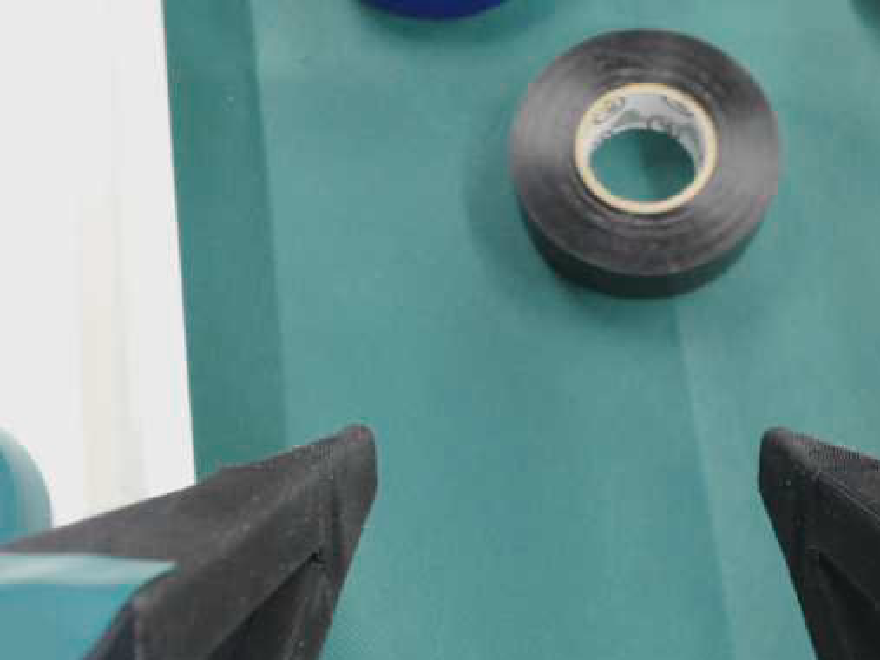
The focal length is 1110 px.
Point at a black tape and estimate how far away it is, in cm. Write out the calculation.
Position in the image: (611, 250)
Edge pixels: (511, 163), (778, 163)
Span in pixels = 778 - 511 = 267 px
Actual span ~ 6.9 cm
Distance = focal length * actual span / span in pixels = 1110 * 6.9 / 267 = 28.7 cm
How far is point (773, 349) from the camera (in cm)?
29.2
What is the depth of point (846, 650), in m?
0.133
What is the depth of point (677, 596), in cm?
27.5
